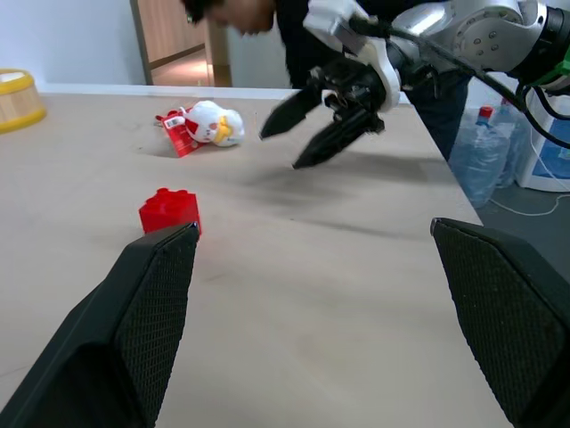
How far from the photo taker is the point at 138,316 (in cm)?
6.3

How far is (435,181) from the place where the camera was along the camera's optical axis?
367 millimetres

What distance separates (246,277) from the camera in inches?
9.76

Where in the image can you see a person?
(268, 27)

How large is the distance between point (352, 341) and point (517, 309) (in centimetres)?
14.7

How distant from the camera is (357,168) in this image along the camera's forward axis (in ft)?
1.295

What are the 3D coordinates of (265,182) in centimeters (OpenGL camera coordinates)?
(-2.1, 3.1, -36.6)

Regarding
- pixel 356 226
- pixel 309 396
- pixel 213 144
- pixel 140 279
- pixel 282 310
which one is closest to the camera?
pixel 140 279

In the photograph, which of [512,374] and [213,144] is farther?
[213,144]

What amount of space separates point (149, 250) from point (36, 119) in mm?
655

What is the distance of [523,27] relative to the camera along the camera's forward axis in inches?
11.18

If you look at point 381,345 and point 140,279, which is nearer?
point 140,279

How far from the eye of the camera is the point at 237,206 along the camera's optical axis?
1.069ft

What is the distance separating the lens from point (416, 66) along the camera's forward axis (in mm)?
309

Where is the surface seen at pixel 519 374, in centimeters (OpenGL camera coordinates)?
(4.4, -3.1, -6.6)

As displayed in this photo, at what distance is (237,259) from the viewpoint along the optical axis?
26.5 cm

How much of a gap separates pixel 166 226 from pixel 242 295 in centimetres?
7.5

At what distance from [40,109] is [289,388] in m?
0.648
